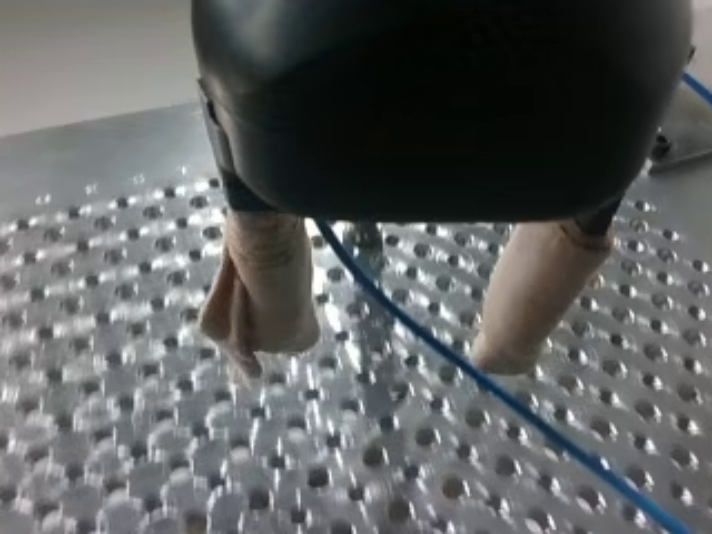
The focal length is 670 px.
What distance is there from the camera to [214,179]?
12.16 inches

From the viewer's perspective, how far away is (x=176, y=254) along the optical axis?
0.28m

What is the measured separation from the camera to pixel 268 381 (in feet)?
0.79

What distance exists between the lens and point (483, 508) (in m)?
0.21

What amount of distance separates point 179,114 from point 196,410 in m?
0.17

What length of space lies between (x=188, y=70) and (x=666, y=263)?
25.7 cm

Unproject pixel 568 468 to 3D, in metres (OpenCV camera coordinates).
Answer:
(0.072, 0.068, 0.226)

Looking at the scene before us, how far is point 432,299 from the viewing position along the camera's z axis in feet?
0.89

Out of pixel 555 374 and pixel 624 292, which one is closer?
pixel 555 374

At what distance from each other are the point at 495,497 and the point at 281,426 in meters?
0.07

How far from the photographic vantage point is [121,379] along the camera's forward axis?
0.779 feet

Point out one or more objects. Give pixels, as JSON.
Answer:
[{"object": "blue cable", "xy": [495, 390]}]

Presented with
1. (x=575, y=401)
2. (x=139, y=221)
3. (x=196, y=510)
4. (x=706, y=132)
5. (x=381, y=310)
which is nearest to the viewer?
(x=196, y=510)

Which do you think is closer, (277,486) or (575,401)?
(277,486)

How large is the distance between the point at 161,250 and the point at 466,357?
0.13 meters

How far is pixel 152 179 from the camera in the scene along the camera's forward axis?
0.31 m

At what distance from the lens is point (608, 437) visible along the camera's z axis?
9.29 inches

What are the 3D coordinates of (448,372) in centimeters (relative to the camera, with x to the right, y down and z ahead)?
(3.4, 3.9, 25.0)
